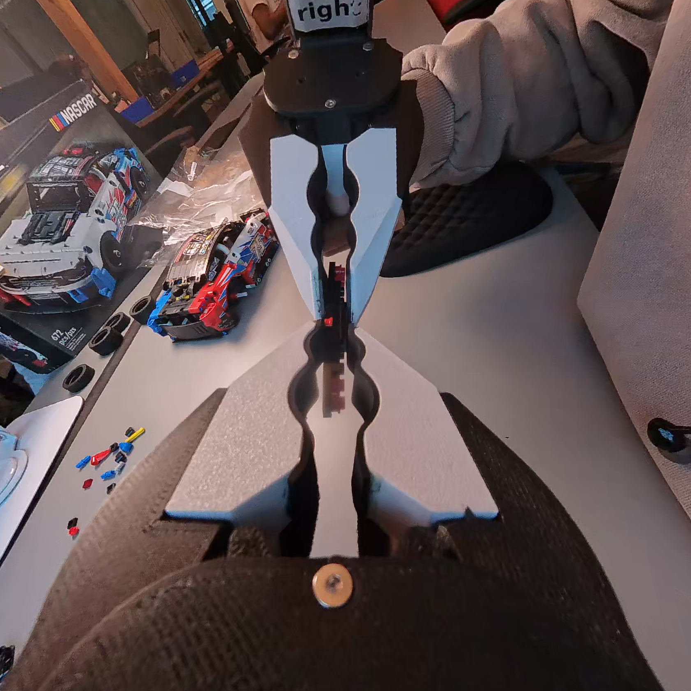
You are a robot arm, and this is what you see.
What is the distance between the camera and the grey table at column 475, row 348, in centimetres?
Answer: 26.2
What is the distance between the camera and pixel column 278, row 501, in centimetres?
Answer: 6.6
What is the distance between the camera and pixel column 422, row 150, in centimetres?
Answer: 25.5
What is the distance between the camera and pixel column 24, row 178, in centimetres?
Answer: 48.7
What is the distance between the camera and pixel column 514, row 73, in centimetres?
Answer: 26.2
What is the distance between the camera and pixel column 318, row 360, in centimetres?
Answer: 13.2
